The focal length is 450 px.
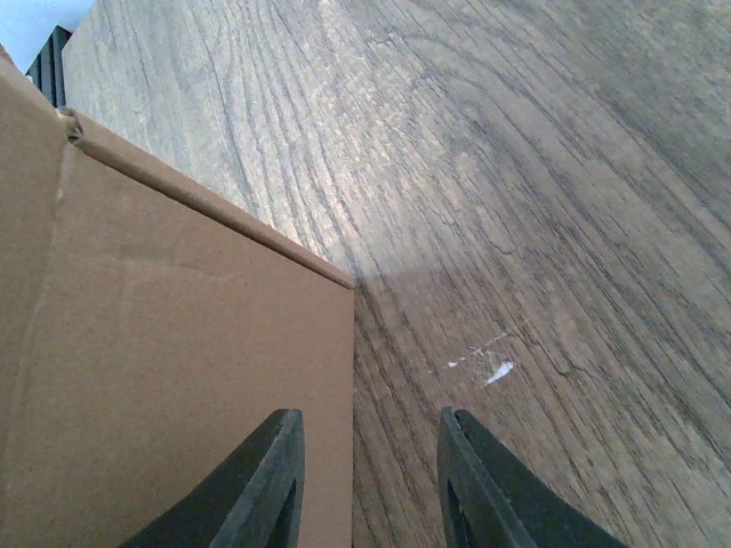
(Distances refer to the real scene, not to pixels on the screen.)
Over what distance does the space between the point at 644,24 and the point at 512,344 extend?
116 mm

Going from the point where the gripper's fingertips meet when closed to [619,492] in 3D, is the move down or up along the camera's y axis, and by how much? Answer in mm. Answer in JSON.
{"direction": "down", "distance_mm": 28}

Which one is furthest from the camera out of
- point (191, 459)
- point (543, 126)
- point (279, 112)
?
point (279, 112)

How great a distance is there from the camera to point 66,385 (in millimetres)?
67

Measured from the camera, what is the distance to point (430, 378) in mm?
166

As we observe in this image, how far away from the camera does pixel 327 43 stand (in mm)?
236

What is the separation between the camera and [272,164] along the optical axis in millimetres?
241

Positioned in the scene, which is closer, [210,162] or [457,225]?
[457,225]

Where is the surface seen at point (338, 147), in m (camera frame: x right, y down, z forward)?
(-0.012, -0.061, 0.216)

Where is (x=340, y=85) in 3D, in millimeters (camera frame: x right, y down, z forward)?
(-11, -95, 224)

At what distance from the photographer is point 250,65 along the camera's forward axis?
272mm

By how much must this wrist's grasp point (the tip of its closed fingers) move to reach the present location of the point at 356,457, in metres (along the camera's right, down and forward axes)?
(-0.004, 0.038, 0.081)

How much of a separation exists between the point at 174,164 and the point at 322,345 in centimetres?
20.7

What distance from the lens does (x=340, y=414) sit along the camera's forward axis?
17.0cm

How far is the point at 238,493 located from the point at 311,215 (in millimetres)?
168

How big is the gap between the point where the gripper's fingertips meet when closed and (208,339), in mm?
42

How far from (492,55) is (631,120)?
0.062 m

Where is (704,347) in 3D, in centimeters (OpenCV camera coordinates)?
(9.5, 2.0, 12.2)

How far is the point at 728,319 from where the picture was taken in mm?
120

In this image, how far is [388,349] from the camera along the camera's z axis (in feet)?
0.584

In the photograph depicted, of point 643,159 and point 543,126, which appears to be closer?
point 643,159

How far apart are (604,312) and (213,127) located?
0.809 ft

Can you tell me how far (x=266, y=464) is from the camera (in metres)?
0.070

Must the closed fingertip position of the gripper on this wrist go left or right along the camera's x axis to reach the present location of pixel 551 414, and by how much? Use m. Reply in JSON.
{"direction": "right", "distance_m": 0.058}

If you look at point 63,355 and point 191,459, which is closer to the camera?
point 63,355

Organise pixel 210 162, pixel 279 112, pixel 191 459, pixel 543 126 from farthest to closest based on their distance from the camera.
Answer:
pixel 210 162
pixel 279 112
pixel 543 126
pixel 191 459

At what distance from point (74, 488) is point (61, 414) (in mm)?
11
